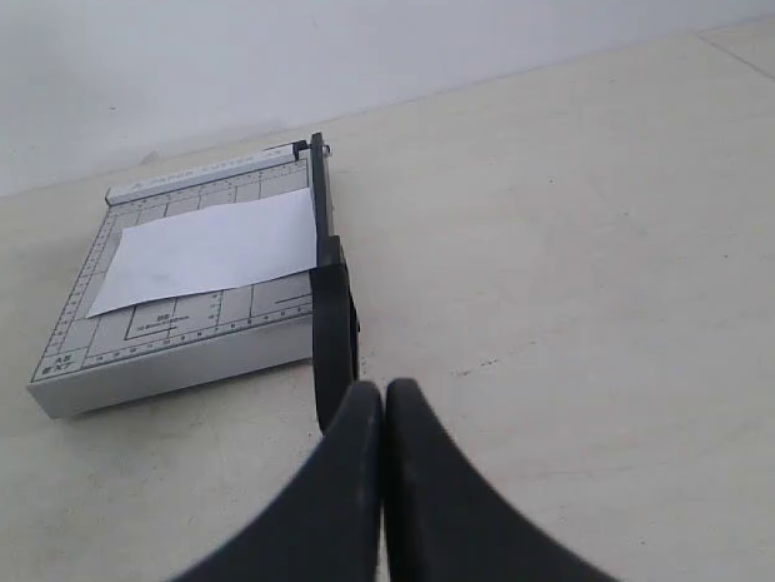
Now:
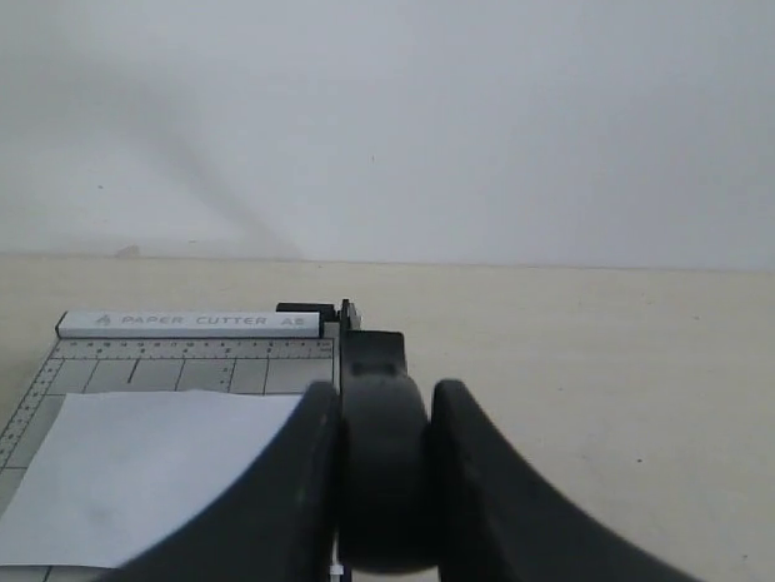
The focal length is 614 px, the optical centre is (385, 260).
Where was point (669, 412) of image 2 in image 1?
[579, 148]
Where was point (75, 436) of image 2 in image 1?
[135, 248]
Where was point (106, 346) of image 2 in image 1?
[144, 202]
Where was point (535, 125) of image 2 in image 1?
out of view
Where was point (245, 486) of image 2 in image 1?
on the gripper
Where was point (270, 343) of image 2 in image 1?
[260, 172]
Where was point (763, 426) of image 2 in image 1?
[655, 137]
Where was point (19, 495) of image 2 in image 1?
[106, 282]
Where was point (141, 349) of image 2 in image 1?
[169, 198]
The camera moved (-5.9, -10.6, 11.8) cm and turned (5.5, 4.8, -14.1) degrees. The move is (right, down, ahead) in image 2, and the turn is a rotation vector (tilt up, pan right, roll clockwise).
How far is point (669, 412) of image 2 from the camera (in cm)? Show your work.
Same point in image 1: (579, 148)
Lens distortion: small
Corrected for the turn = (579, 148) rotated by (-5.5, -4.8, 14.1) degrees = (536, 252)
Parallax in y = 252 - 412 = -160 px
Pixels from centre = 252 - 260 = -8 px
Depth = (focal length · move down - pixels from centre · move ahead) / parallax = (614 · (-10.6) - (-8) · 11.8) / (-160) = (-6508.4 - (-94.4)) / (-160) = -6414 / (-160) = 40.1 cm
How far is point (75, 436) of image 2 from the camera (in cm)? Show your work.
Same point in image 1: (135, 248)
Lens distortion: small
Corrected for the turn = (135, 248) rotated by (-5.5, -4.8, 14.1) degrees = (78, 238)
Parallax in y = 238 - 436 = -198 px
Pixels from centre = 238 - 260 = -22 px
Depth = (focal length · move down - pixels from centre · move ahead) / parallax = (614 · (-10.6) - (-22) · 11.8) / (-198) = (-6508.4 - (-259.6)) / (-198) = -6248.8 / (-198) = 31.6 cm
